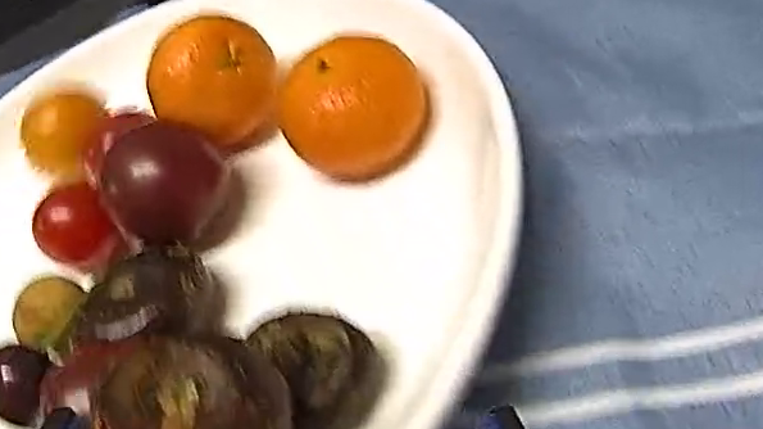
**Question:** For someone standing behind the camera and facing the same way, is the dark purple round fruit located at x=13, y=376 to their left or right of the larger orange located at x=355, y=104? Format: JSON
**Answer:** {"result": "left"}

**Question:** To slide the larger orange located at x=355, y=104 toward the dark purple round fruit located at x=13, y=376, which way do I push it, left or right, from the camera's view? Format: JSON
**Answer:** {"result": "left"}

